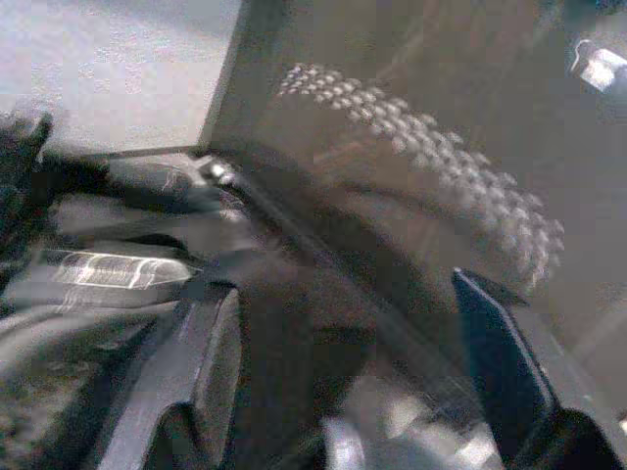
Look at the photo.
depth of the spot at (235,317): 9.0 centimetres
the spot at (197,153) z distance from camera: 46.8 centimetres
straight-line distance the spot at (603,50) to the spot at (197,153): 38.9 centimetres
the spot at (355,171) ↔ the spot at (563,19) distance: 17.2 centimetres
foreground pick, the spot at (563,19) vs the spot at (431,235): the spot at (563,19)
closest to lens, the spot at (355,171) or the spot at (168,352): the spot at (168,352)
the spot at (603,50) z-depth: 20.9 centimetres
